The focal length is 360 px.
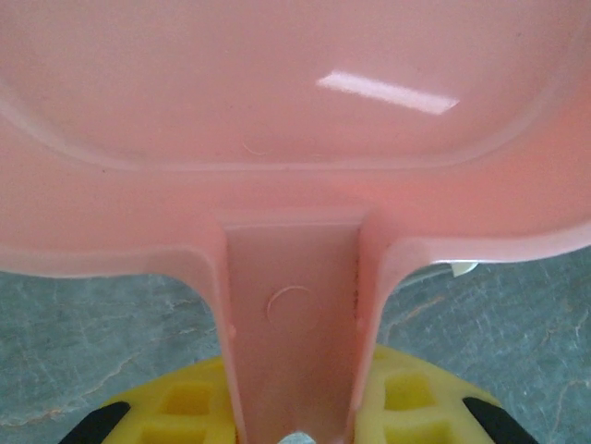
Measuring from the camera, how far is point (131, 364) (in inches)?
12.54

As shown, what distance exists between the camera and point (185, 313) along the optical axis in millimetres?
337

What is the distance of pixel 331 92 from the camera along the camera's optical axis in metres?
0.076

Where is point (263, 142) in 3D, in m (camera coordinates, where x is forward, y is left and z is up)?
(0.078, 0.006, 0.017)

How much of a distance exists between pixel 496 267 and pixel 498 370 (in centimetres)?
11.8

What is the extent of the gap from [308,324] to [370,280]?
0.015 m

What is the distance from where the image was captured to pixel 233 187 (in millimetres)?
70

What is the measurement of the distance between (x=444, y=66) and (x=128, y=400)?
0.088 m

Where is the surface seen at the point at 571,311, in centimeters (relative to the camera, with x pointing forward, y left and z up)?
(45.7, -35.6, -11.2)

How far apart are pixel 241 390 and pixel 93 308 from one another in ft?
1.003

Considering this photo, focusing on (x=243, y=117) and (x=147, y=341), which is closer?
(x=243, y=117)

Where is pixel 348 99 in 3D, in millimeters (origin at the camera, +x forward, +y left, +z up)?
(77, -12, 26)

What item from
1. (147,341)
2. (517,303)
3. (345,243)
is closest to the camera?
(345,243)

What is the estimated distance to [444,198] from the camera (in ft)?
0.217

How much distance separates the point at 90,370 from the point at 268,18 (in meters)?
0.336

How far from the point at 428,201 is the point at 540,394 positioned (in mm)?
495

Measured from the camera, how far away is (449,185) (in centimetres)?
7.0

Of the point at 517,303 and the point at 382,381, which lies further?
the point at 517,303

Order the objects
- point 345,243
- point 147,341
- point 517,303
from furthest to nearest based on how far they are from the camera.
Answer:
point 517,303
point 147,341
point 345,243

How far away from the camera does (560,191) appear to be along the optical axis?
61 millimetres

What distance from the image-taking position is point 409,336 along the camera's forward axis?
1.290ft

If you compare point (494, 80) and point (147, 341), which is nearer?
point (494, 80)

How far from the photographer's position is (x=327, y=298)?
0.203ft
